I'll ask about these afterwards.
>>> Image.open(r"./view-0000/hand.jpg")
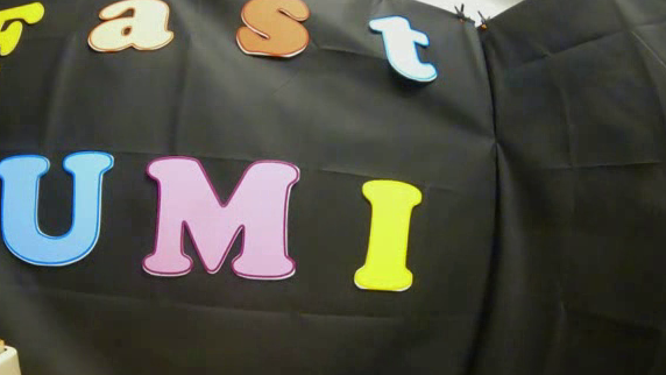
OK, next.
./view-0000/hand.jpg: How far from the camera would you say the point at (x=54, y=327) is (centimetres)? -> about 62.9 cm
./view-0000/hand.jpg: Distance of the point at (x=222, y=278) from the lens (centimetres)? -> about 77.0 cm
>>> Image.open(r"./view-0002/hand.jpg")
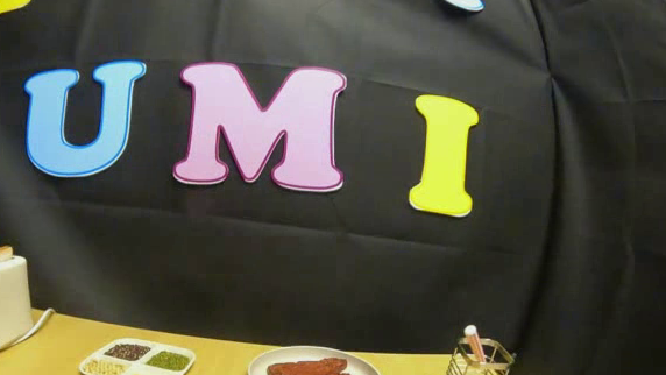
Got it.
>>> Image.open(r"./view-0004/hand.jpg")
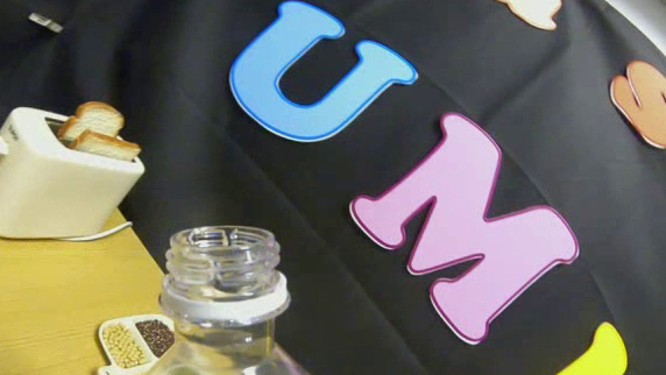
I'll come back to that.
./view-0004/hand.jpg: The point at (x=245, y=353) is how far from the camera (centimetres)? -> about 8.5 cm
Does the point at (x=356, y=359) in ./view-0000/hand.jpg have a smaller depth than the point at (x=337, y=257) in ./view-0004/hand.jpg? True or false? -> false
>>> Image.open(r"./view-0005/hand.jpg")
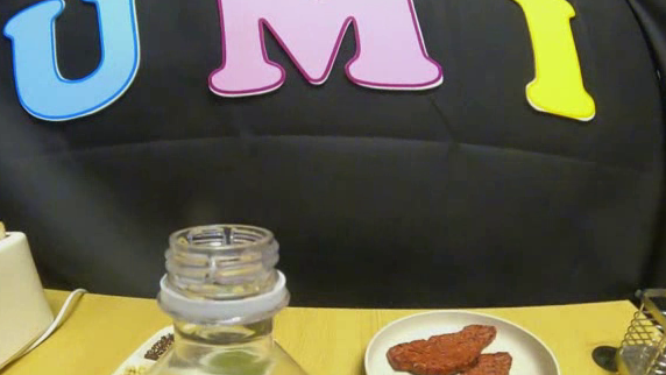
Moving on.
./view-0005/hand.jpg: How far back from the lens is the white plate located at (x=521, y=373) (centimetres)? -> about 30.4 cm
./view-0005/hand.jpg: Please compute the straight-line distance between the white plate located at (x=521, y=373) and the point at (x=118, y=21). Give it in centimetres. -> about 75.6 cm
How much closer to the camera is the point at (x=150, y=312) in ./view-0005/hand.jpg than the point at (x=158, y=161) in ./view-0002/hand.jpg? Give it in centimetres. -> 26.4 cm
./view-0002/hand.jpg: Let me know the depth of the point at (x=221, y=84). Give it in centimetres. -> about 74.9 cm
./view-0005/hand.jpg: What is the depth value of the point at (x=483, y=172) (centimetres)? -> about 55.0 cm
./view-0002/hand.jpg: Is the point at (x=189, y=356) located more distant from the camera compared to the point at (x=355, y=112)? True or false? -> false
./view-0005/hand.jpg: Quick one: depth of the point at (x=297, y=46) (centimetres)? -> about 51.6 cm
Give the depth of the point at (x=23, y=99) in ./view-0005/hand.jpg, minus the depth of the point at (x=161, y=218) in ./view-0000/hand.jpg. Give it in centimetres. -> -26.1 cm
